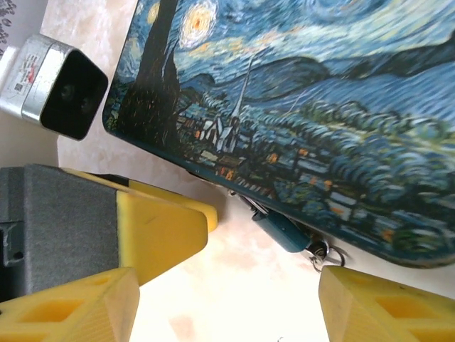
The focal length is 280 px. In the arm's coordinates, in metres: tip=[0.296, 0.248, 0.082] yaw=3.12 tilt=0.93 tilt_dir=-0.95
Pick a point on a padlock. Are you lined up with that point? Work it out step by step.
Padlock: pixel (284, 229)
Spot straight below the gripper: (313, 266)
Gap right in the image ≈ -0.003 m
Gap up in the image ≈ 0.019 m
Image right, in the arm's axes = (cos(yaw), sin(yaw)) = (cos(3.12), sin(3.12)) = (-1.000, 0.022)
Image up, in the arm's axes = (-sin(yaw), cos(yaw)) = (-0.022, -1.000)
Move = gap right * image right + gap up * image up = -0.003 * (-1.000, 0.022) + 0.019 * (-0.022, -1.000) = (0.003, -0.019) m
New position = tip + move = (0.296, 0.248) + (0.003, -0.019) = (0.299, 0.229) m
Distance to move = sqrt(0.003^2 + (-0.019)^2) = 0.019 m
Lined up (within 0.02 m)? 0.019 < 0.02, so yes
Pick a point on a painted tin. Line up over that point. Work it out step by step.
Painted tin: pixel (320, 107)
Spot straight below the gripper: (313, 266)
Gap right in the image ≈ 0.037 m
Gap up in the image ≈ 0.050 m
Image right, in the arm's axes = (cos(yaw), sin(yaw)) = (cos(3.12), sin(3.12)) = (-1.000, 0.022)
Image up, in the arm's axes = (-sin(yaw), cos(yaw)) = (-0.022, -1.000)
Move = gap right * image right + gap up * image up = 0.037 * (-1.000, 0.022) + 0.050 * (-0.022, -1.000) = (-0.038, -0.049) m
New position = tip + move = (0.296, 0.248) + (-0.038, -0.049) = (0.258, 0.199) m
Distance to move = sqrt((-0.038)^2 + (-0.049)^2) = 0.062 m
Lined up already (within 0.02 m)? 0.062 >= 0.02, so no
